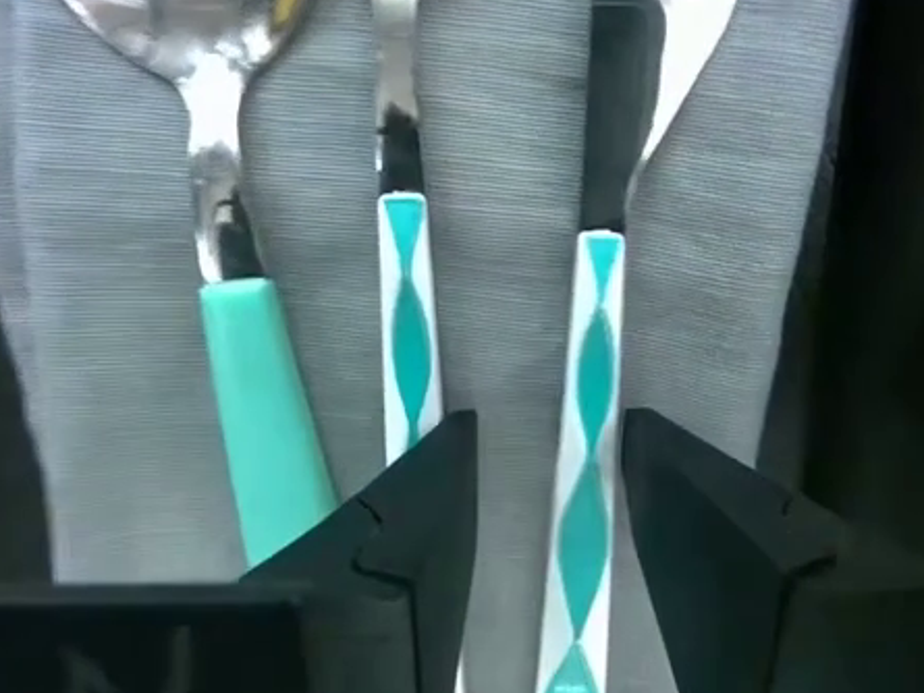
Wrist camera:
Which is nearer the fingertip pads, the knife at (x=592, y=376) or the fork at (x=401, y=291)?
Answer: The knife
Estimate the distance from the fingertips to the teal-handled spoon at (x=246, y=395).
Answer: About 5.1 cm
